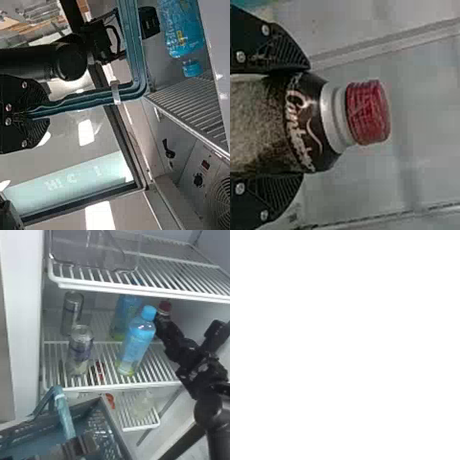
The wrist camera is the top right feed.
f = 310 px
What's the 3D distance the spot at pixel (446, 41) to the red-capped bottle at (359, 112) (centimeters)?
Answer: I get 19.1 cm.
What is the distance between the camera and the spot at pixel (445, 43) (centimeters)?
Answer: Looks like 32.3 cm.
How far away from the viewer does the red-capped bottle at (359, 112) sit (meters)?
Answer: It's about 0.181 m away.
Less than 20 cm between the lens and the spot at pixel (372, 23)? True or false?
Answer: False
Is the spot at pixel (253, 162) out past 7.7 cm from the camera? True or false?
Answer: True
